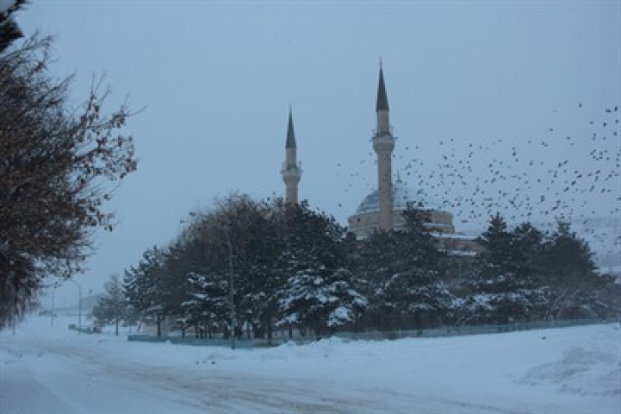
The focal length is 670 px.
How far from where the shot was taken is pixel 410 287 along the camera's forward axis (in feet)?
153

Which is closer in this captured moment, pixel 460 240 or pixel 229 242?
pixel 229 242

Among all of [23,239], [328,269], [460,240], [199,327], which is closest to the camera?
[23,239]

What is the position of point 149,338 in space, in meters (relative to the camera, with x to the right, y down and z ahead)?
(-14.06, 11.43, 58.12)

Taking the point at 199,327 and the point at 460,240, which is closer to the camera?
the point at 199,327

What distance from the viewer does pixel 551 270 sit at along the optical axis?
5375 cm

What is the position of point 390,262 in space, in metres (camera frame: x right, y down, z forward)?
(5.94, 4.11, 49.28)

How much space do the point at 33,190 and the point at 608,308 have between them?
2083 inches

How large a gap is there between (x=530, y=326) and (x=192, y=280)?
24.0 meters

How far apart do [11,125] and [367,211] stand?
226 ft

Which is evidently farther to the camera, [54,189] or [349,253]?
[349,253]

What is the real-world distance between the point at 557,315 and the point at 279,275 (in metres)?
23.2

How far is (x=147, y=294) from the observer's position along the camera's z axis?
65938mm

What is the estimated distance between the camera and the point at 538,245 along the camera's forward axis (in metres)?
55.4

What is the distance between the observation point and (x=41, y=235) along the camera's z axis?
13.4 metres

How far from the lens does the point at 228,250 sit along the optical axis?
4912cm

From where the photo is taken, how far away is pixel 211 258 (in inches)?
2015

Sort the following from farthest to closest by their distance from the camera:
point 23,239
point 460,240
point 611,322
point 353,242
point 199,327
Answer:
point 460,240 → point 199,327 → point 353,242 → point 611,322 → point 23,239

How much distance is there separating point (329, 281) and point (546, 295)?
2016 cm

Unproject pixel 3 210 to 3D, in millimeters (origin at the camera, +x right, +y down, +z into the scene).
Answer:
(-5656, 57, 12281)

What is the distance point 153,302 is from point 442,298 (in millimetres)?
31818

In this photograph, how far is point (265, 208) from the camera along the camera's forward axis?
2474 inches

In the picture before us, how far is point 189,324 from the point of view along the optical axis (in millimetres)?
53531
